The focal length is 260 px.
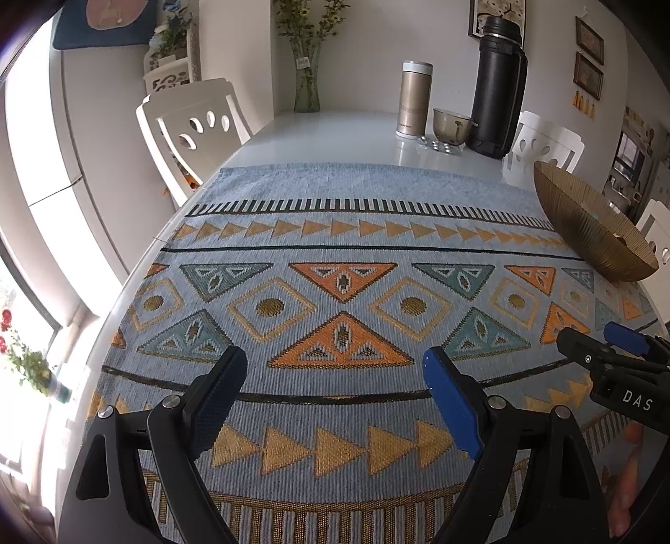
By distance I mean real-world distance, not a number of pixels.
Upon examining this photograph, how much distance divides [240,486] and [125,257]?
97.6cm

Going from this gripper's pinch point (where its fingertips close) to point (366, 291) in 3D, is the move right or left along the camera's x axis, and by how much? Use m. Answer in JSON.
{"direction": "right", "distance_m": 0.025}

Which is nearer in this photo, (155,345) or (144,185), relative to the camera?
(155,345)

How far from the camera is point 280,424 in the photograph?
0.382 feet

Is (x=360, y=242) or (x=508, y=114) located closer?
(x=360, y=242)

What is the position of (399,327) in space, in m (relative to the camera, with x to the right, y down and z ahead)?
(0.044, 0.031, 0.161)

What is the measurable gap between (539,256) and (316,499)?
306mm

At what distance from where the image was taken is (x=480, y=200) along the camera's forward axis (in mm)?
300

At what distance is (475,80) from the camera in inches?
26.15

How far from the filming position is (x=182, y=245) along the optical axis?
0.22 m

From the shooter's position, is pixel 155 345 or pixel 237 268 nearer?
pixel 155 345

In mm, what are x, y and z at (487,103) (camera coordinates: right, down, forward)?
(361, -410, 412)

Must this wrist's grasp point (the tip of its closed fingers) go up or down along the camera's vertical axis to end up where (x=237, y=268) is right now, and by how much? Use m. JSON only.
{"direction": "up", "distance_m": 0.043}

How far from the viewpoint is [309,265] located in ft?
0.66

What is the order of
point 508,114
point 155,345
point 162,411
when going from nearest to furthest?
point 162,411 < point 155,345 < point 508,114

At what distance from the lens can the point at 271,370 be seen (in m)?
0.14

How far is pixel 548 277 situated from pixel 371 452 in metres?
0.24

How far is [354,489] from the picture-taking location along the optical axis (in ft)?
0.30

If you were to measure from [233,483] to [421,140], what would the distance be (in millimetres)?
623

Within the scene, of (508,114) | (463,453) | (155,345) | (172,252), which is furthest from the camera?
(508,114)

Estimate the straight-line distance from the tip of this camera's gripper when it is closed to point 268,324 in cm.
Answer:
5.1

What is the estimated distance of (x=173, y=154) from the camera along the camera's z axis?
1.395 ft

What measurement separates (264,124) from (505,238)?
30.13 inches

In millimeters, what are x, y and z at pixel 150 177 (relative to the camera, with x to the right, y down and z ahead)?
(-731, -409, 785)

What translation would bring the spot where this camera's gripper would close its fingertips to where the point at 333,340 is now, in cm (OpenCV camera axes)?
(0.1, 0.3, 2.3)

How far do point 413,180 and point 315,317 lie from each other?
259 millimetres

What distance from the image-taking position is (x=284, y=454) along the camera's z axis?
0.10 m
